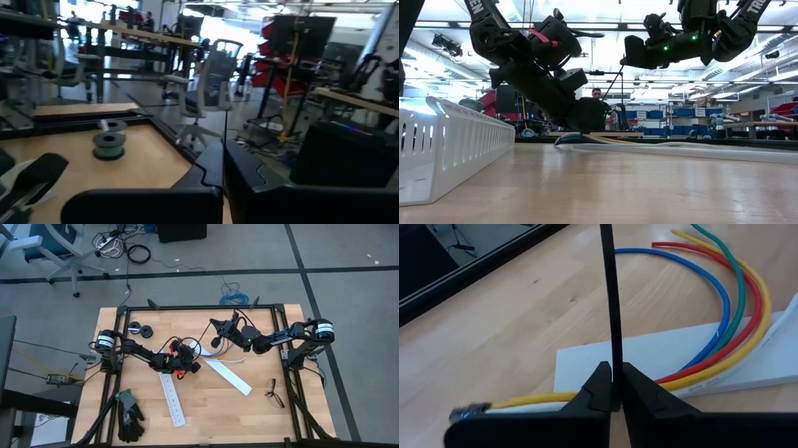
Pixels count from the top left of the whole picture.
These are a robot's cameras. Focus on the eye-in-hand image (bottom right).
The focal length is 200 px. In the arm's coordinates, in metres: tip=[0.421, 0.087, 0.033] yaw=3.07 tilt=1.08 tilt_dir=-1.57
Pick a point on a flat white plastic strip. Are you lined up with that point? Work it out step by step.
Flat white plastic strip: pixel (648, 361)
Going straight down, the gripper lands at: (618, 372)
Offset right in the image: about 0.021 m
Offset up in the image: about 0.025 m
Image right, in the arm's axes = (cos(yaw), sin(yaw)) = (cos(3.07), sin(3.07)) = (-0.997, 0.072)
Image up, in the arm's axes = (-sin(yaw), cos(yaw)) = (-0.072, -0.997)
Move = offset right * image right + offset up * image up = 0.021 * (-0.997, 0.072) + 0.025 * (-0.072, -0.997) = (-0.023, -0.023) m
New position = tip + move = (0.421, 0.087) + (-0.023, -0.023) = (0.398, 0.064) m
Length of the move = sqrt((-0.023)^2 + (-0.023)^2) = 0.033 m
Lined up (within 0.02 m)? 0.033 >= 0.02, so no
